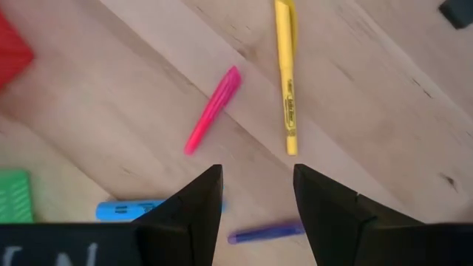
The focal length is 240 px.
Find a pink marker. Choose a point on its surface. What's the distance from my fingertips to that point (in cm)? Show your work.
Where the fingertips would meet: pixel (260, 176), depth ≈ 11.0 cm
Pink marker: pixel (230, 83), depth ≈ 20.5 cm
Forward = object depth − fingertip depth = 20.5 − 11.0 = 9.5 cm
Right of the fingertips ≈ -1.7 cm
Down from the fingertips ≈ -6.3 cm
Total distance = √(forward² + right² + down²) = √(9.5² + (-1.7)² + (-6.3)²) = 11.5 cm
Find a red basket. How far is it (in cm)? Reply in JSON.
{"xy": [15, 51], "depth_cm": 20.1}
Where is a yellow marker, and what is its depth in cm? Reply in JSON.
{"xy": [286, 23], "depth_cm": 19.1}
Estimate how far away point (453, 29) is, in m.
0.194
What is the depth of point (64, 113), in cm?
22.4
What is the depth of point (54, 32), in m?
0.210
